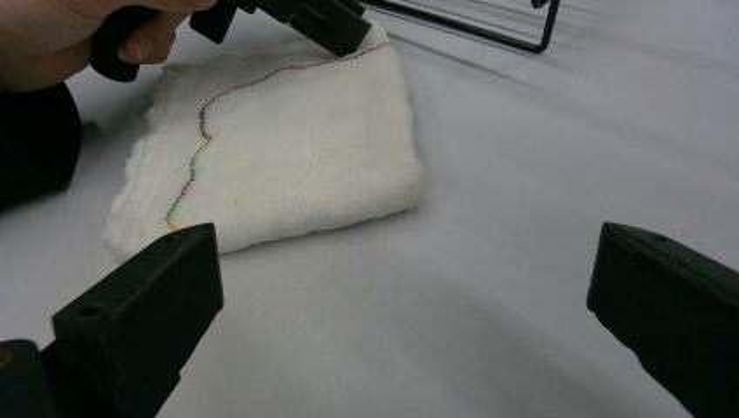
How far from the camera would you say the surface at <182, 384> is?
13.8 cm
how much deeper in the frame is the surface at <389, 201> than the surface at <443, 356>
2.4 cm
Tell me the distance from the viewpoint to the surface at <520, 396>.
11.9 cm
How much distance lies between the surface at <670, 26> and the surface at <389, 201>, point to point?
19.0 cm
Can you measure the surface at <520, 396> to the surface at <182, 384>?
11.8 cm
